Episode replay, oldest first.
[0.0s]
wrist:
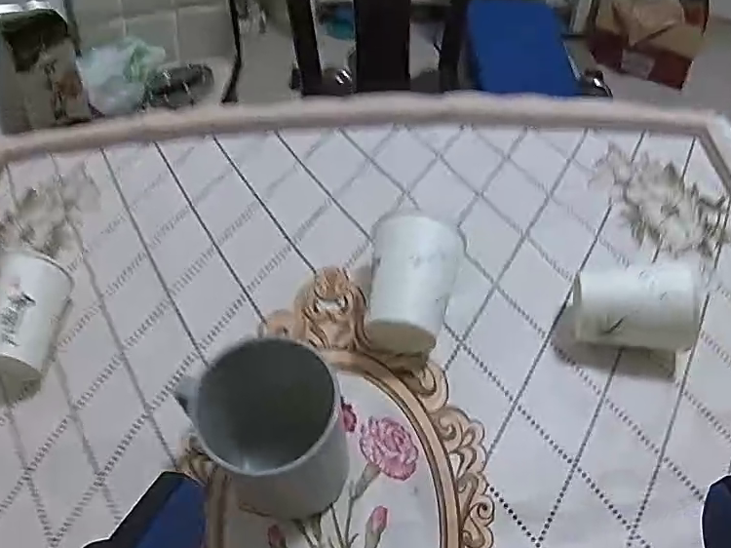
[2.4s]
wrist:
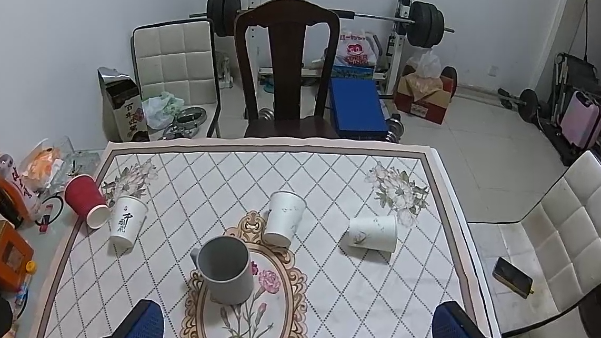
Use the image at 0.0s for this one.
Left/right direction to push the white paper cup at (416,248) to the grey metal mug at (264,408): left.
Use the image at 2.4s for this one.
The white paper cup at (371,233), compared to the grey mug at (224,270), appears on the right side in the image.
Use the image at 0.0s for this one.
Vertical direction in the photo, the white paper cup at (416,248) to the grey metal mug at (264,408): down.
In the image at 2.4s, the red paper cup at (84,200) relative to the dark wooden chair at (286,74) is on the left.
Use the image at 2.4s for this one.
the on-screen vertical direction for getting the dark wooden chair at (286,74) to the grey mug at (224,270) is down
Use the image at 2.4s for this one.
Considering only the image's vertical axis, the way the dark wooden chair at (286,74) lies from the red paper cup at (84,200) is up.
